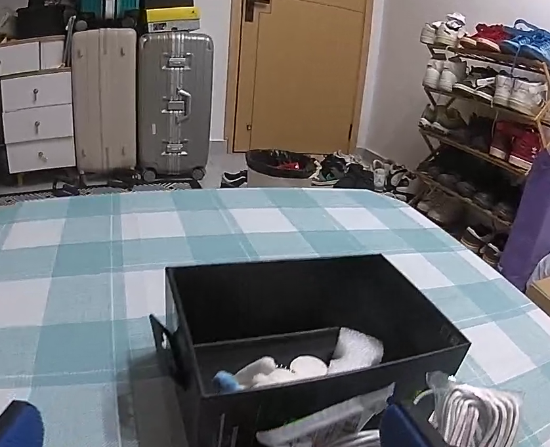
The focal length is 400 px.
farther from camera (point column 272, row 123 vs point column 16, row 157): point column 272, row 123
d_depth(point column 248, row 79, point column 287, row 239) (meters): 1.87
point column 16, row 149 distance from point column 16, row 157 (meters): 0.04
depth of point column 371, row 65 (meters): 2.57
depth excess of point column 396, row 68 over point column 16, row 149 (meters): 0.77
